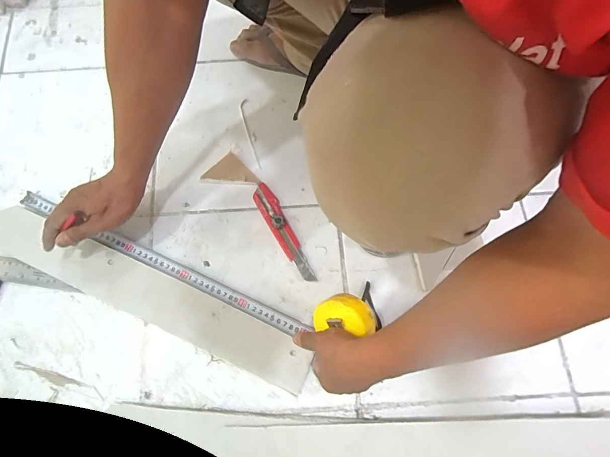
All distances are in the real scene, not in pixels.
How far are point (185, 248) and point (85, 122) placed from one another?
1.000 feet

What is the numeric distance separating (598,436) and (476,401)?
0.441ft

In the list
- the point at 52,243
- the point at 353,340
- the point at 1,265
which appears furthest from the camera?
the point at 1,265

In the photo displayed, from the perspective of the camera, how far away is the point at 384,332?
1.160 ft

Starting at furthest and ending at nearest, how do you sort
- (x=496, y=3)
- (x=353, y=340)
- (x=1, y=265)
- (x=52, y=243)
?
1. (x=1, y=265)
2. (x=52, y=243)
3. (x=353, y=340)
4. (x=496, y=3)

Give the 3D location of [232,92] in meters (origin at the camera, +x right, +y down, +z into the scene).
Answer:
(-0.132, -0.245, 0.605)

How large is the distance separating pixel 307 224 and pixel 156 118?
0.268m

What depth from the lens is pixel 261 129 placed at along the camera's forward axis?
0.586 m

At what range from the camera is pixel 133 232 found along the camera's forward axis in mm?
518

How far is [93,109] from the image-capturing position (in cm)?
58.4

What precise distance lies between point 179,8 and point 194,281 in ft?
1.131

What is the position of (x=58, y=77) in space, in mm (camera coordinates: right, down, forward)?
(-454, -278, 597)

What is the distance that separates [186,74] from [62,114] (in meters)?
0.361

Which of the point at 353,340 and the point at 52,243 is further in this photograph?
the point at 52,243

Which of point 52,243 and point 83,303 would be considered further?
point 83,303

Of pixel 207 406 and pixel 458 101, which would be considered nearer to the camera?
pixel 458 101

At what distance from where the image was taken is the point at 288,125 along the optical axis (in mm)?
589

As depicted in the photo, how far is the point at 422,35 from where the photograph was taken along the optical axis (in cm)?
18.5

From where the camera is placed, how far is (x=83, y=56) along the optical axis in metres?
0.610

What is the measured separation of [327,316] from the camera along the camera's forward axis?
44.3 centimetres

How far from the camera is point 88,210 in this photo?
41.4 centimetres

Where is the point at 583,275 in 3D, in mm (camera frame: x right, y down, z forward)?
(166, 28, 219)

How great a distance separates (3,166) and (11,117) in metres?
0.104
